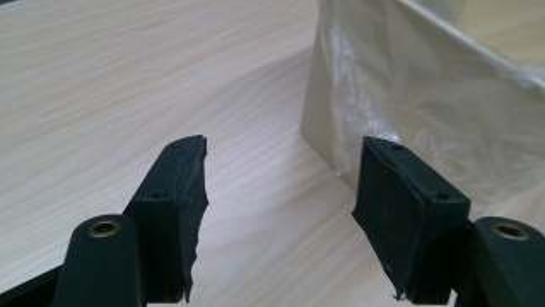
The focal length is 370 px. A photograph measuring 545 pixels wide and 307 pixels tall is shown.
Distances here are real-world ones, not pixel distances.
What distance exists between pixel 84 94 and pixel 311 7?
0.253 m

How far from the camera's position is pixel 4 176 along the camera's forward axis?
0.250m

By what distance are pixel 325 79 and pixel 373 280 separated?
5.13 inches

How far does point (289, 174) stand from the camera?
275mm

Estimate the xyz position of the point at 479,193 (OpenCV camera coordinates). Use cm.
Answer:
(9.7, 1.9, 18.1)

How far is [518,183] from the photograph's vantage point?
0.169 m

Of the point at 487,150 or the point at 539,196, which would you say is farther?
the point at 539,196

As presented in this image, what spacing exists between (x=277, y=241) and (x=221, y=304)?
0.174 ft

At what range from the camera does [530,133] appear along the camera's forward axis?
0.487 feet

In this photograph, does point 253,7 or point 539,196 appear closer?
point 539,196

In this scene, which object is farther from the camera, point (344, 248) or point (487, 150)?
point (344, 248)

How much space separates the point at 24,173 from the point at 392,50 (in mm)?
253

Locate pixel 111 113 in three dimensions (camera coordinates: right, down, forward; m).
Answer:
(-0.130, -0.033, 0.293)

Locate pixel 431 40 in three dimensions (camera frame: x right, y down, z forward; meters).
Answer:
(0.066, -0.047, 0.157)

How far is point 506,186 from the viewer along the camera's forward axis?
17.2cm

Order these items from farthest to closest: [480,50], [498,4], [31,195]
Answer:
[498,4]
[31,195]
[480,50]

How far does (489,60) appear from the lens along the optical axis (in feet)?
0.473

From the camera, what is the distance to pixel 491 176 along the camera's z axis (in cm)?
17.0

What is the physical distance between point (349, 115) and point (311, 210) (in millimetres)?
94

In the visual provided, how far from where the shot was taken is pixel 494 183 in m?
0.172

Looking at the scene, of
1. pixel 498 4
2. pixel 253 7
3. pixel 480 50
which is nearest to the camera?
pixel 480 50

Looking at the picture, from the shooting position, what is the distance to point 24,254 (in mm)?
220

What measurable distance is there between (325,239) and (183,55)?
0.212 meters
